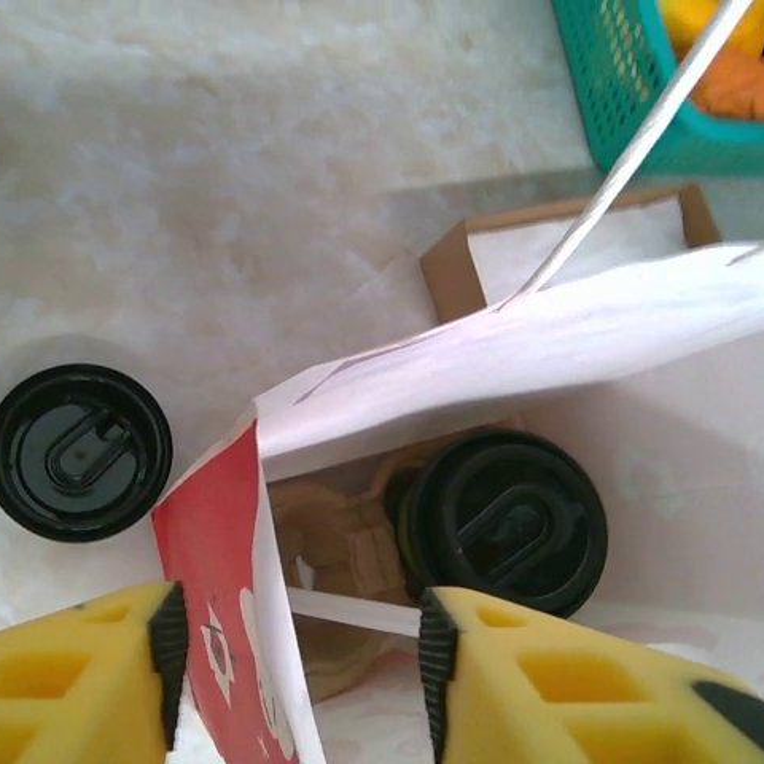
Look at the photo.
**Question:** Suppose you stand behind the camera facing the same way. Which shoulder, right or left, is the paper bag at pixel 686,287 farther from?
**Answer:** left

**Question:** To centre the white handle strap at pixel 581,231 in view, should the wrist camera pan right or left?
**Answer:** right

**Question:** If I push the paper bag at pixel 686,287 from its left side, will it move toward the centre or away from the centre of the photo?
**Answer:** away from the centre

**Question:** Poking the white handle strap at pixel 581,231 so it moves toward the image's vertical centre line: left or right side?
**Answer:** right

